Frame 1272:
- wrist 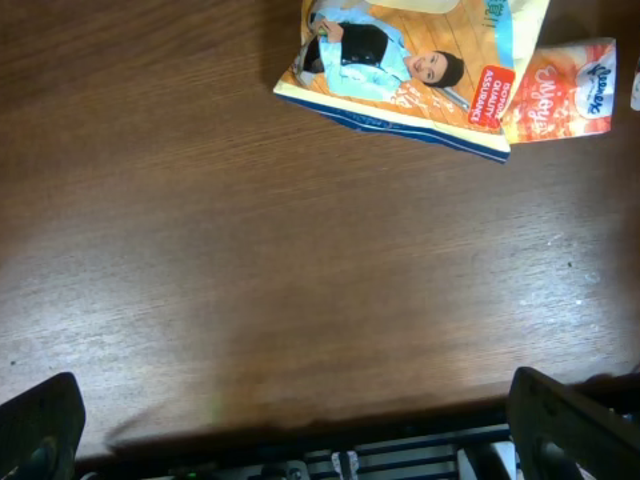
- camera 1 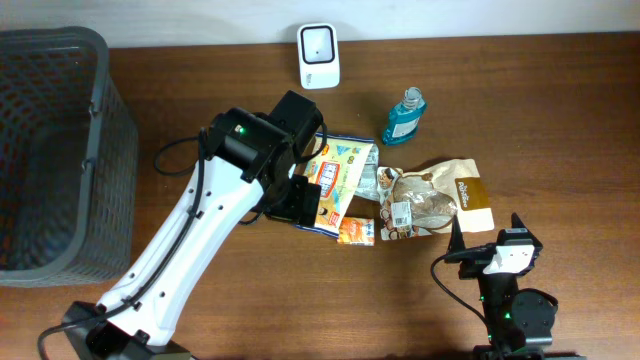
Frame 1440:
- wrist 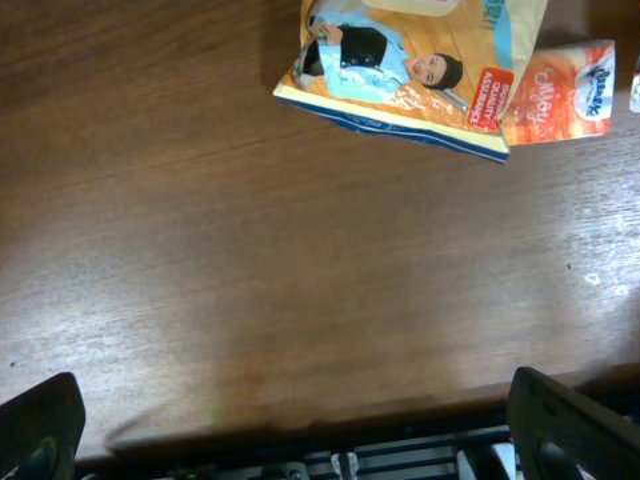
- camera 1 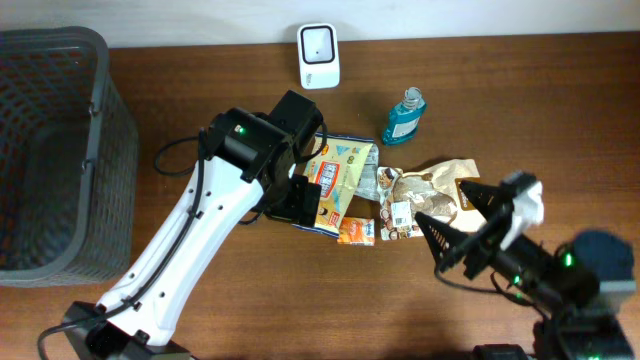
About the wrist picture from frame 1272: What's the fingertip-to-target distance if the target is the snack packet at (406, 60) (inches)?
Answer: 7.1 inches
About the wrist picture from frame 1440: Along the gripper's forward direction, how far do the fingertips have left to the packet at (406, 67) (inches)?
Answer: 6.4 inches
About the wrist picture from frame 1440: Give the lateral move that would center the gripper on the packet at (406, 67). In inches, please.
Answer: Right by 2.1 inches
